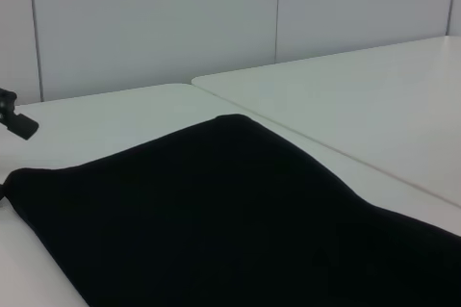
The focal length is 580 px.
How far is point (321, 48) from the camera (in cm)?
101.4
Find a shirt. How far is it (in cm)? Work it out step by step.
Location: (259, 223)
Edge pixels: (24, 221), (419, 221)
Span in pixels = 419 - 24 = 395 px
Physical span ≈ 30.4 cm
Depth = focal length * physical span / span in pixels = 580 * 30.4 / 395 = 44.6 cm
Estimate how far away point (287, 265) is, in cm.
39.7
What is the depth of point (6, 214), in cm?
48.0
